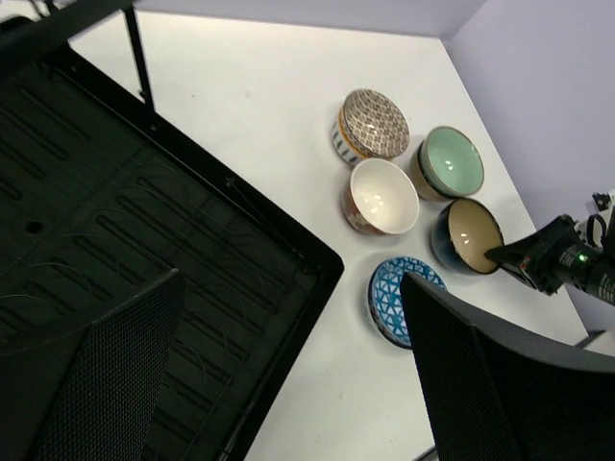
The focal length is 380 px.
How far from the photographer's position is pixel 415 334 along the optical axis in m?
0.13

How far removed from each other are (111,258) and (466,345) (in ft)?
1.25

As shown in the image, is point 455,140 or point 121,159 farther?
point 455,140

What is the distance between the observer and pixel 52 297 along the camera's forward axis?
0.35 m

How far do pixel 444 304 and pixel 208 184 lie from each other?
1.247ft

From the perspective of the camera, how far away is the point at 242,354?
40.4 cm

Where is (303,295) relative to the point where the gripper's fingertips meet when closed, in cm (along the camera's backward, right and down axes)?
(-30.6, 0.2, 5.8)

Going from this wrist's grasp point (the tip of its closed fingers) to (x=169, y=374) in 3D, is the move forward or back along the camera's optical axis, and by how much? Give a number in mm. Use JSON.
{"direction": "forward", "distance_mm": 219}

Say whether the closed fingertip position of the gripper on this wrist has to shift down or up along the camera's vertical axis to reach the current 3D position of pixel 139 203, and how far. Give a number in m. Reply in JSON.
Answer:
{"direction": "up", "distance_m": 0.051}

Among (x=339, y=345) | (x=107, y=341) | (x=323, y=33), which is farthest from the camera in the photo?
(x=323, y=33)

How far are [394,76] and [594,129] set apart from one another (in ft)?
1.23

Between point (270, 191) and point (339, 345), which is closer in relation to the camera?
point (339, 345)

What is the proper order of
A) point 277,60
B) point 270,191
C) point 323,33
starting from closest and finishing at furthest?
point 270,191 < point 277,60 < point 323,33

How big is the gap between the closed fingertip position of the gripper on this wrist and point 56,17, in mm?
173

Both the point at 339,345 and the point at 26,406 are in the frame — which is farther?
the point at 339,345

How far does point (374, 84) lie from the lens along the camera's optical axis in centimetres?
69.7

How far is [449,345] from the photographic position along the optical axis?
98mm

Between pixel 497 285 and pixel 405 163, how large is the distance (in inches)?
10.49

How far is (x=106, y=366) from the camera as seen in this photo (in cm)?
9.2

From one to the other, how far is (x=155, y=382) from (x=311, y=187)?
1.486ft

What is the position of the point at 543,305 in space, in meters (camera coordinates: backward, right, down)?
(-0.685, 0.437, 0.134)

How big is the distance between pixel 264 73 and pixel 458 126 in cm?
41.7

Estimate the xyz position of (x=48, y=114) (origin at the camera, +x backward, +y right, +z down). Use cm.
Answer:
(-40.3, -27.9, -12.8)

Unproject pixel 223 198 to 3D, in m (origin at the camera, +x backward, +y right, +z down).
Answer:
(-0.445, -0.098, -0.041)

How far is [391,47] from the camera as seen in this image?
2.498ft

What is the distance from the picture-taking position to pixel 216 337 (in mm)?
399

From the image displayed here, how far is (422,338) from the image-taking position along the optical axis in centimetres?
12.2
